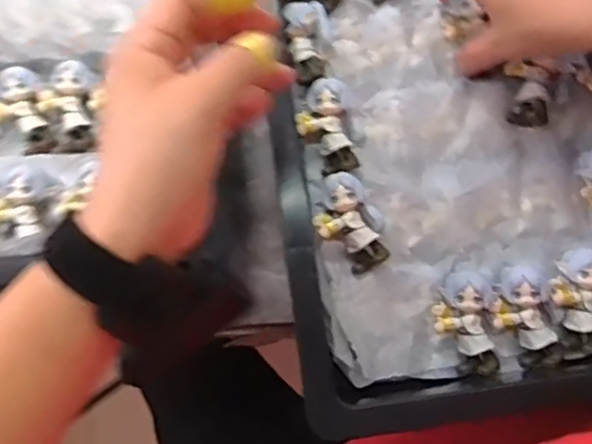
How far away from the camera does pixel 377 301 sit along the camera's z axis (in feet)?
1.327

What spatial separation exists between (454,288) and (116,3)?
30.4 cm

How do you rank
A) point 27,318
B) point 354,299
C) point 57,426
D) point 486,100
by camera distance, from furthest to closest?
point 486,100 > point 354,299 > point 57,426 > point 27,318

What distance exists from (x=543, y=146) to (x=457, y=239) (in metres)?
0.088

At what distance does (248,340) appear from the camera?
0.452 meters

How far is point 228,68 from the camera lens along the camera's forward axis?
0.873 feet

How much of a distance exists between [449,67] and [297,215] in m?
0.172

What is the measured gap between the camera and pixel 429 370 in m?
0.405

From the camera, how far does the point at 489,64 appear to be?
40.1 centimetres

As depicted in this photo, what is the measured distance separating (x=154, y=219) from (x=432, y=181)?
23.1 cm

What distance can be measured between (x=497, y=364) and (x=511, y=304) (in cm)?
3.7

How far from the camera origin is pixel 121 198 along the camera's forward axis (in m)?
0.247

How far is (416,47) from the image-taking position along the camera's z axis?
0.453 meters

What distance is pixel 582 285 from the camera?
39.0 centimetres

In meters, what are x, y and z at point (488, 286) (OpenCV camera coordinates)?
(0.116, 0.039, 0.389)

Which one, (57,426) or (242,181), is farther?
(242,181)

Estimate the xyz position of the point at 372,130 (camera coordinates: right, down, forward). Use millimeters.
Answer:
(52, -62, 437)

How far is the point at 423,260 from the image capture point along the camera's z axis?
41.9 centimetres

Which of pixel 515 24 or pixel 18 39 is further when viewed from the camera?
pixel 18 39

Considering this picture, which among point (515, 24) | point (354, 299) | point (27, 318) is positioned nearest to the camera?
point (27, 318)

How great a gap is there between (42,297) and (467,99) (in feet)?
1.031

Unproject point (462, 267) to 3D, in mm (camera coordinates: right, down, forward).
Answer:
(107, 29, 412)

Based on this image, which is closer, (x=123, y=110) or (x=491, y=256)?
(x=123, y=110)
